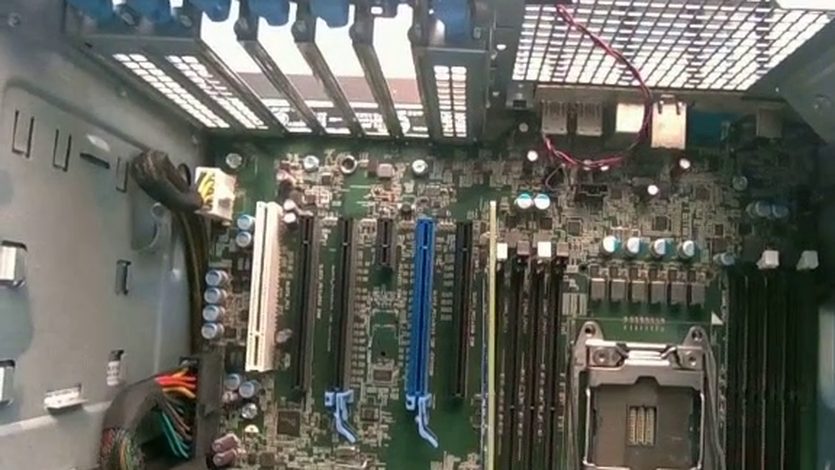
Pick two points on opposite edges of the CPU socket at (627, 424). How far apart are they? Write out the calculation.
Physical span: about 7.8 cm
Endpoints: (566, 421), (717, 429)
Apparent span = sqrt((717 - 566)^2 + (429 - 421)^2) = 151 px
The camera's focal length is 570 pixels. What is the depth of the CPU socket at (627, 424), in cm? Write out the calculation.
Depth = focal length * physical span / apparent span = 570 * 7.8 / 151 = 29.4 cm
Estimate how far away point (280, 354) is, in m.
0.298
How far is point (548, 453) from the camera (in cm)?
29.3
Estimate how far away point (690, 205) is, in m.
0.303
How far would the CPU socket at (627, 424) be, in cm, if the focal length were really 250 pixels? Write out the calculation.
Depth = focal length * physical span / apparent span = 250 * 7.8 / 151 = 12.9 cm
